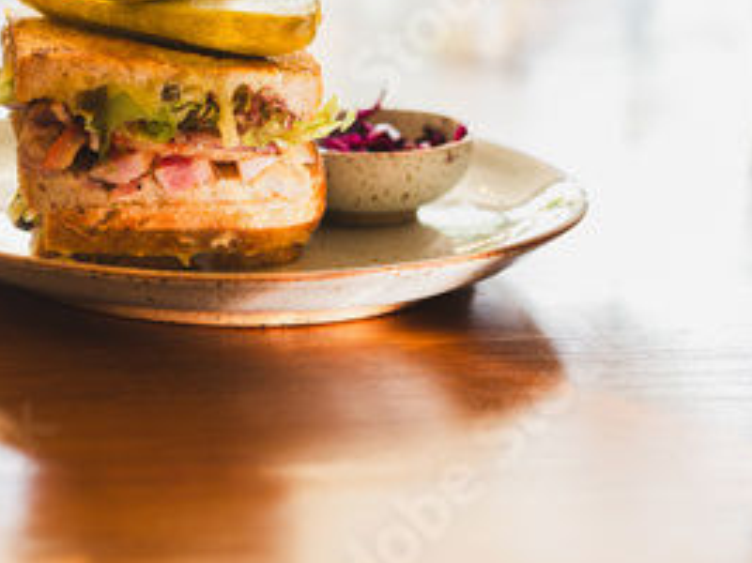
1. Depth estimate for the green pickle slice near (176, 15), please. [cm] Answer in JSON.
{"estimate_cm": 78.8}
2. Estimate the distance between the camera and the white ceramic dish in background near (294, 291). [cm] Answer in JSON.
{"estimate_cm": 76.9}
